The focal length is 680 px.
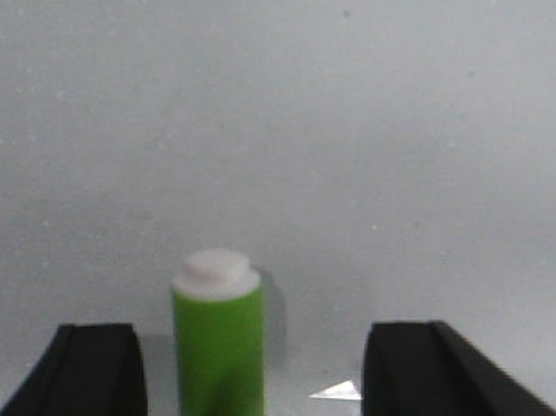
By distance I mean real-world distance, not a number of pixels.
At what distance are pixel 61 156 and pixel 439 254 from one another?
0.238ft

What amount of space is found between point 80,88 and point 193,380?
0.056 m

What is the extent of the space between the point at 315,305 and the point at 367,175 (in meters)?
0.027

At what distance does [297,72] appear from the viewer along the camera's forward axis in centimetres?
12.2

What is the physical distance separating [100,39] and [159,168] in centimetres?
2.5

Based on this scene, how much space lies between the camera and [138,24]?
4.67 inches

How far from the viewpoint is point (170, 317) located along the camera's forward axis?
12.9 centimetres

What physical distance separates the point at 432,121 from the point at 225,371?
5.8 centimetres

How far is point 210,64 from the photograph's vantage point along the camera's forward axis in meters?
0.121

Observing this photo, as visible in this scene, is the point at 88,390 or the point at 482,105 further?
the point at 482,105

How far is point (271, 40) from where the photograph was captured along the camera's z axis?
12.1 centimetres

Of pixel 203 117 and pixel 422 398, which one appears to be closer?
pixel 422 398

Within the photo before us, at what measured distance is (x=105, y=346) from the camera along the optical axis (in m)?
0.102

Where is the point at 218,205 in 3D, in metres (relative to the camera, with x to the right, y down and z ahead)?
(-0.011, 0.000, 0.126)

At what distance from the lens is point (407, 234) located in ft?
0.423

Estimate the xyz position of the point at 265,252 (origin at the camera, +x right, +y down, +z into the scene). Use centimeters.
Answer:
(-0.2, 0.8, 12.8)

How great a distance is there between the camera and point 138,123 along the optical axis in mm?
122

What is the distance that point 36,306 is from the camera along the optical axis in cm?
12.8

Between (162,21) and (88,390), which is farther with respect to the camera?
(162,21)

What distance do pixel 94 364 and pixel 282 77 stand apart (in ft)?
0.193

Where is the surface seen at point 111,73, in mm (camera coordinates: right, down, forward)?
(-30, -24, 120)
